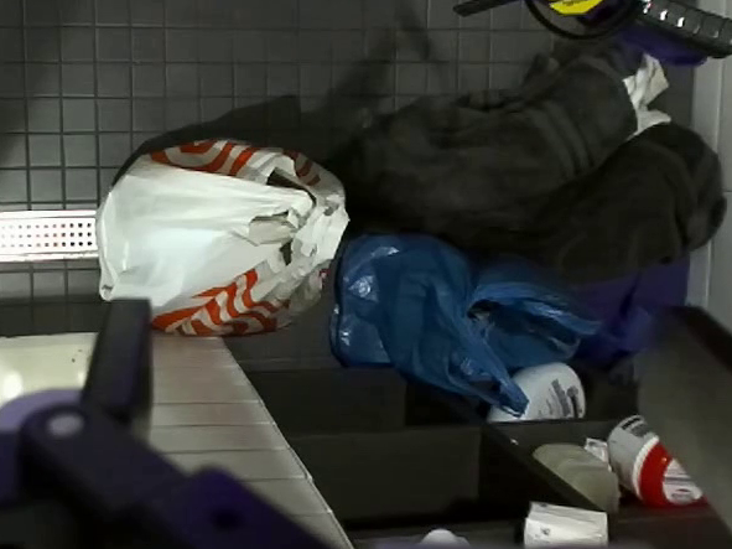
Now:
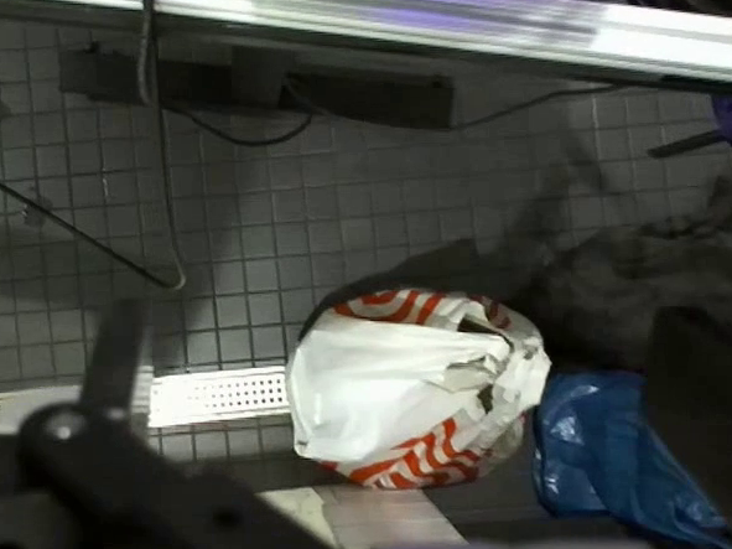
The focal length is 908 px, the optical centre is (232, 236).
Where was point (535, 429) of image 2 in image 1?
[335, 285]
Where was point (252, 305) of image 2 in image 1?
[66, 145]
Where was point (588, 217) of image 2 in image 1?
[411, 84]
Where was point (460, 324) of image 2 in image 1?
[269, 177]
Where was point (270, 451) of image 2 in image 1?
[75, 294]
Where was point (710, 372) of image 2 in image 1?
on the gripper
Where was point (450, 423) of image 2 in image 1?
[251, 274]
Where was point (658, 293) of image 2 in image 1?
[465, 163]
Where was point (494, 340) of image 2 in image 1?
[299, 195]
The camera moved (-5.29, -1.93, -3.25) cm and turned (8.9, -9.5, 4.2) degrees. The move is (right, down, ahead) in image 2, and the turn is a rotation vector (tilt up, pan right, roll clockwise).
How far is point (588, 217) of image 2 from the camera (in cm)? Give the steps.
Match in image 1: (411, 84)
Lens distortion: small
With the camera's turn undone = (411, 84) rotated by (-8.9, 9.5, -4.2) degrees = (563, 204)
Disparity in x = 563 - 588 = -25 px
Pixels from centre = 563 - 232 = 331 px
Depth = (focal length × move right - pixels from centre × move ahead) / disparity = (908 × (-5.29) - 331 × (-3.25)) / (-25) = (-4803.32 - (-1075.75)) / (-25) = -3727.57 / (-25) = 149.1 cm
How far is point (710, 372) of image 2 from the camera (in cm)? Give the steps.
Match in image 1: it moves with the camera, so can't triangulate
Depth by eye ≈ 13.9 cm
